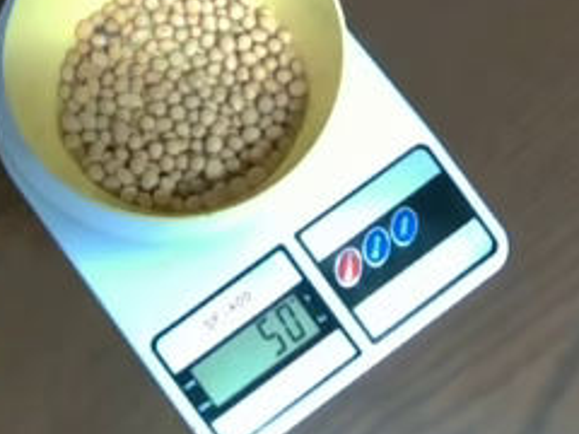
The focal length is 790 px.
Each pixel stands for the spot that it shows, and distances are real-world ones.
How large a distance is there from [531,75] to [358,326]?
143mm

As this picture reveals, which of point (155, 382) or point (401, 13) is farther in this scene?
point (401, 13)

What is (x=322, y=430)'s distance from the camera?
0.327 meters

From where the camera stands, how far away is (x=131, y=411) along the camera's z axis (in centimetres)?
32.2

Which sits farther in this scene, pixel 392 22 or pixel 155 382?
pixel 392 22

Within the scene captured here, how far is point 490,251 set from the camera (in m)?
0.334

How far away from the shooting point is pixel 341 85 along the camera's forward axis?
27.4 centimetres

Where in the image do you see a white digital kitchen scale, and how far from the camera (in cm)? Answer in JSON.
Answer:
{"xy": [324, 309], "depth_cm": 32.0}

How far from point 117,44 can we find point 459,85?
0.510 feet

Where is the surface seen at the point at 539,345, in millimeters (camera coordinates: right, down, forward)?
(105, 55, 343)

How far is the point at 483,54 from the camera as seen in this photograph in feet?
1.215

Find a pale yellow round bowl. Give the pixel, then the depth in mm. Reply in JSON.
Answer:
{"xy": [317, 3], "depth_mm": 289}

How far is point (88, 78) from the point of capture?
0.301m

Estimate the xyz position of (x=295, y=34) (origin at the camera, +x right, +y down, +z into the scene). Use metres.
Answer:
(0.001, -0.070, 0.310)

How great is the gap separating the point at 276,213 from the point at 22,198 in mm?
113

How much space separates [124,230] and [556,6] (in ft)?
0.751

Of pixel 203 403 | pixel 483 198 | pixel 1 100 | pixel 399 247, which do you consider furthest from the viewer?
pixel 483 198

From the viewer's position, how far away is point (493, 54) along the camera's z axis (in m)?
0.371

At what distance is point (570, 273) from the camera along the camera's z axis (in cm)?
35.2
